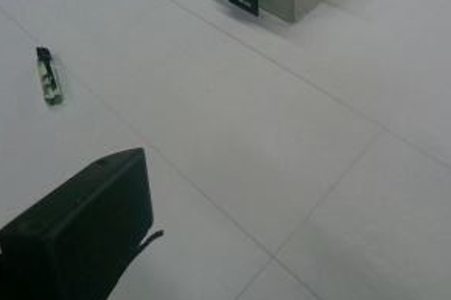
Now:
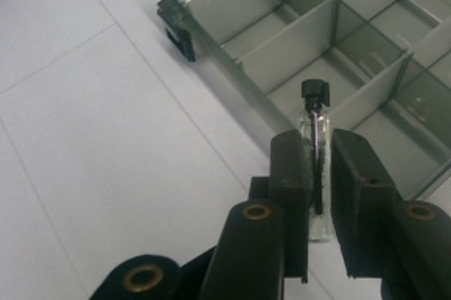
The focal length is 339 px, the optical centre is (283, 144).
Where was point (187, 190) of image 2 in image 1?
[162, 29]
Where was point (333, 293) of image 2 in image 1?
[273, 60]
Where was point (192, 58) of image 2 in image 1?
out of view
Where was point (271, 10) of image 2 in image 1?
out of view
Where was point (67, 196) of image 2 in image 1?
[72, 48]
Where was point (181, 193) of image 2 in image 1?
[158, 32]
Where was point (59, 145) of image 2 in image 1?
[61, 23]
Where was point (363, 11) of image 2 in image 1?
out of view
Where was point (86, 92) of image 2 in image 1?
out of view
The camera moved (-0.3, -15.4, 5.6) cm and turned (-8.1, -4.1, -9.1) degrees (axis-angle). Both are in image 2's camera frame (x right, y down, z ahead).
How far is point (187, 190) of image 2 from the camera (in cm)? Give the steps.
In image 1: (162, 29)
Lens distortion: small
Without the rotation = (162, 29) rotated by (8.1, 4.1, 9.1) degrees = (206, -41)
Disparity in y = -41 − 190 = -231 px
Pixels from centre = -41 − 144 = -185 px
Depth = (focal length × move down − pixels from centre × move ahead) / disparity = (339 × (-15.4) − (-185) × 5.6) / (-231) = (-5220.6 − (-1036)) / (-231) = -4184.6 / (-231) = 18.1 cm
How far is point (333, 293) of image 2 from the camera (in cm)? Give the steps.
In image 1: (273, 60)
Lens distortion: small
Without the rotation = (273, 60) rotated by (8.1, 4.1, 9.1) degrees = (315, 8)
Disparity in y = 8 − 293 = -285 px
Pixels from centre = 8 − 144 = -136 px
Depth = (focal length × move down − pixels from centre × move ahead) / disparity = (339 × (-15.4) − (-136) × 5.6) / (-285) = (-5220.6 − (-761.6)) / (-285) = -4459 / (-285) = 15.6 cm
